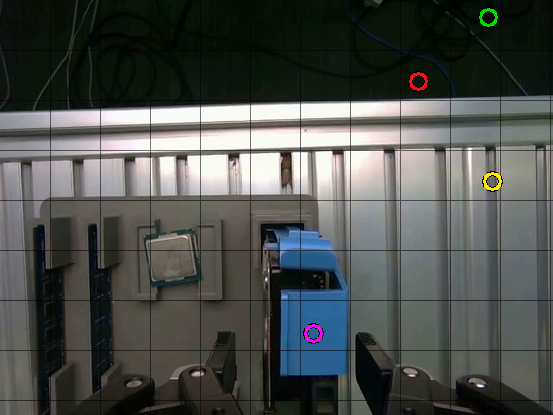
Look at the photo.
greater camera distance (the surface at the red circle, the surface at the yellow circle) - The surface at the red circle.
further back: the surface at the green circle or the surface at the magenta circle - The surface at the green circle.
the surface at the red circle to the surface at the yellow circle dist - 38.7 inches.
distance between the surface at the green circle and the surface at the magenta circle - 54.6 inches.
